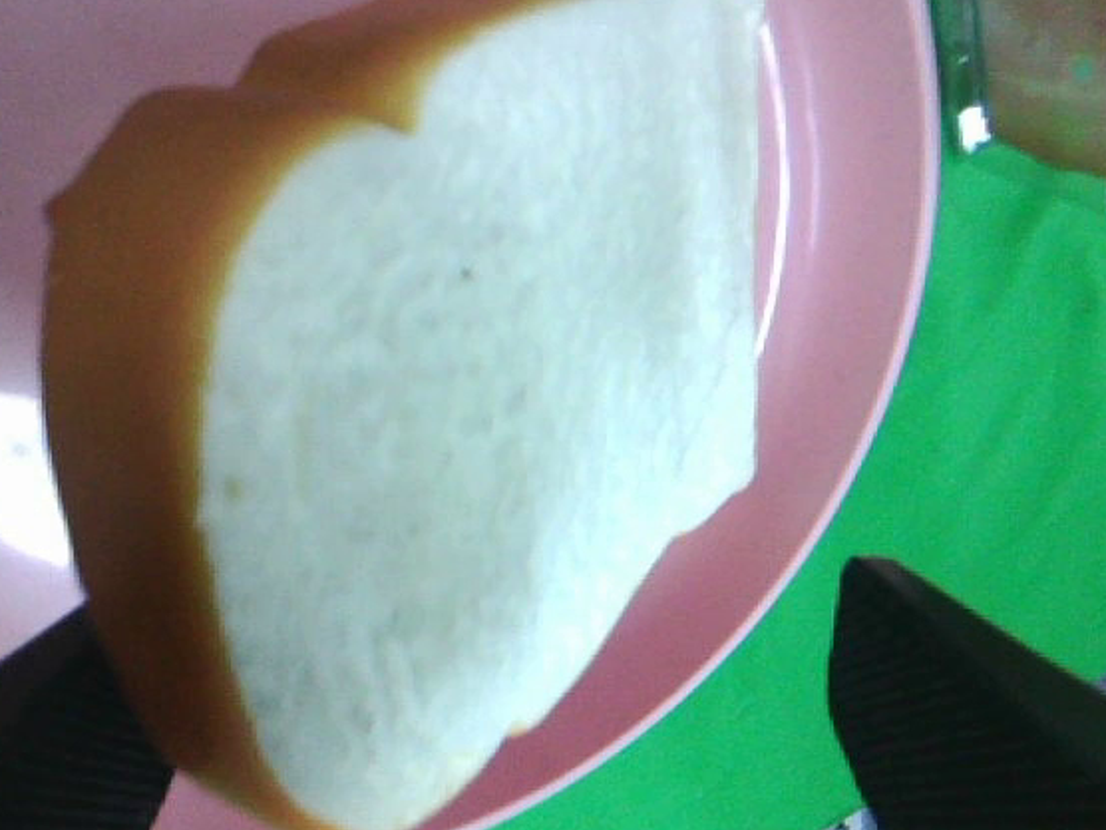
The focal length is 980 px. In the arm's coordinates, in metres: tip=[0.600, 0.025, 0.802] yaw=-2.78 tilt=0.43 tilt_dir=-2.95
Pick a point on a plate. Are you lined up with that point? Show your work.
Plate: at (14, 48)
Spot straight below the gripper: (349, 408)
Error right in the image ≈ -0.043 m
Error up in the image ≈ 0.062 m
Image right, in the arm's axes = (cos(yaw), sin(yaw)) = (cos(-2.78), sin(-2.78)) = (-0.935, -0.354)
Image up, in the arm's axes = (-sin(yaw), cos(yaw)) = (0.354, -0.935)
Move = error right * image right + error up * image up = -0.043 * (-0.935, -0.354) + 0.062 * (0.354, -0.935) = (0.062, -0.043) m
Target = tip + move = (0.600, 0.025) + (0.062, -0.043) = (0.662, -0.018) m
Distance to move = sqrt(0.062^2 + (-0.043)^2) = 0.075 m
Lined up (within 0.02 m)? 0.075 >= 0.02, so no
